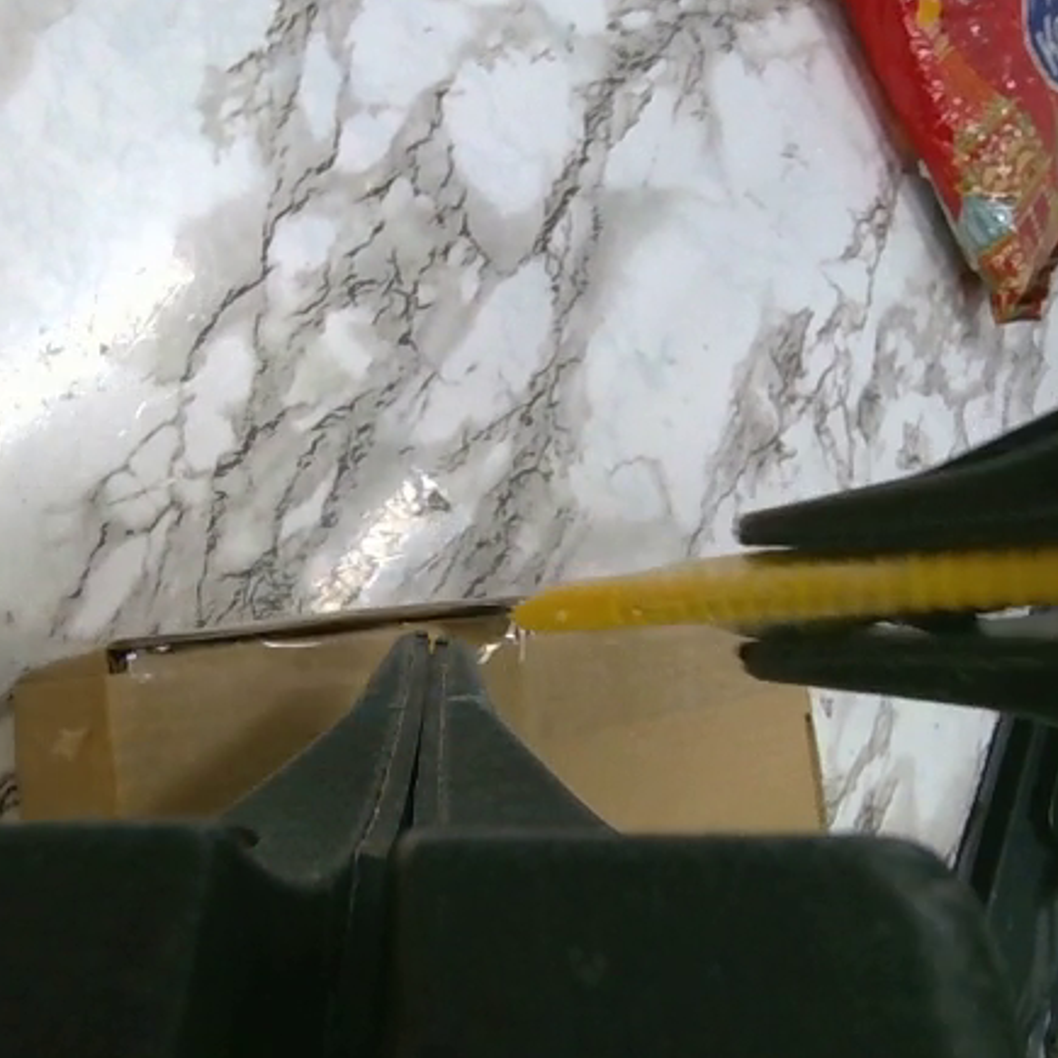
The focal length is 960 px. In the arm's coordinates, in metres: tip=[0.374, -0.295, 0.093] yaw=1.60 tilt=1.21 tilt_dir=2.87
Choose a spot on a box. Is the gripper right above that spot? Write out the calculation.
Box: pixel (648, 721)
Going straight down, the gripper lands at: (236, 689)
Offset right in the image: about 0.068 m
Offset up in the image: about -0.007 m
Image right, in the arm's axes = (cos(yaw), sin(yaw)) = (cos(1.60), sin(1.60)) = (-0.029, 1.000)
Image up, in the arm's axes = (-sin(yaw), cos(yaw)) = (-1.000, -0.029)
Move = offset right * image right + offset up * image up = 0.068 * (-0.029, 1.000) + (-0.007) * (-1.000, -0.029) = (0.005, 0.068) m
New position = tip + move = (0.374, -0.295) + (0.005, 0.068) = (0.379, -0.227) m
Length of the move = sqrt(0.005^2 + 0.068^2) = 0.068 m
Lined up (within 0.02 m)? 0.068 >= 0.02, so no
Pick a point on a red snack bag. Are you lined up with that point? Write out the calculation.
Red snack bag: pixel (983, 40)
Going straight down, the gripper lands at: (236, 689)
Offset right in the image: about 0.316 m
Offset up in the image: about 0.297 m
Image right, in the arm's axes = (cos(yaw), sin(yaw)) = (cos(1.60), sin(1.60)) = (-0.029, 1.000)
Image up, in the arm's axes = (-sin(yaw), cos(yaw)) = (-1.000, -0.029)
Move = offset right * image right + offset up * image up = 0.316 * (-0.029, 1.000) + 0.297 * (-1.000, -0.029) = (-0.306, 0.307) m
New position = tip + move = (0.374, -0.295) + (-0.306, 0.307) = (0.068, 0.012) m
Length of the move = sqrt((-0.306)^2 + 0.307^2) = 0.433 m
Lined up (within 0.02 m)? 0.433 >= 0.02, so no
